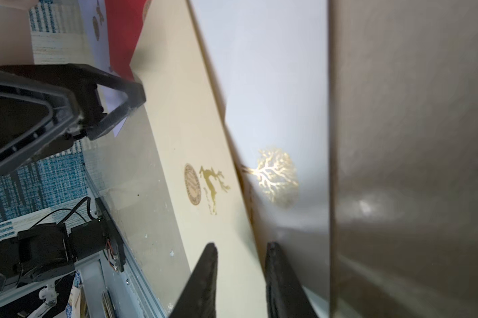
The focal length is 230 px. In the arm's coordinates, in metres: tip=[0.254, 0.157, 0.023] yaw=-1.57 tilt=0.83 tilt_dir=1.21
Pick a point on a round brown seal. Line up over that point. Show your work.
Round brown seal: pixel (194, 190)
Going straight down, the gripper lands at: (266, 242)
Error right in the image ≈ -0.064 m
Error up in the image ≈ 0.002 m
Image right, in the arm's axes = (cos(yaw), sin(yaw)) = (cos(-1.57), sin(-1.57)) = (0.001, -1.000)
Image up, in the arm's axes = (-sin(yaw), cos(yaw)) = (1.000, 0.001)
Move = error right × image right + error up × image up = -0.064 × (0.001, -1.000) + 0.002 × (1.000, 0.001) = (0.002, 0.064) m
Target = tip + move = (0.254, 0.157) + (0.002, 0.064) = (0.256, 0.221) m
Length of the move = √(0.002² + 0.064²) = 0.064 m
Lined up to begin with (within 0.02 m)? 0.064 ≥ 0.02, so no
